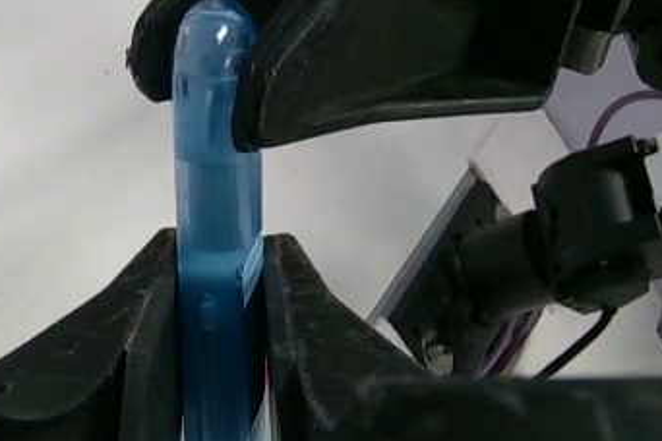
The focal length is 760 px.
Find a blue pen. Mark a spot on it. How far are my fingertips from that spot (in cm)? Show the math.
Where the fingertips would meet: at (227, 246), depth: about 14.9 cm
Blue pen: at (219, 192), depth: about 10.8 cm
Ahead = object depth - fingertip depth = 10.8 - 14.9 = -4.1 cm
Right of the fingertips: about 0.1 cm
Down from the fingertips: about -1.2 cm
Total distance = sqrt(ahead^2 + right^2 + down^2) = sqrt((-4.1)^2 + 0.1^2 + (-1.2)^2) = 4.3 cm
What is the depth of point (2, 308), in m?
0.289
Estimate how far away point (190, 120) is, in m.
0.105
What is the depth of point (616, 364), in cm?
64.0
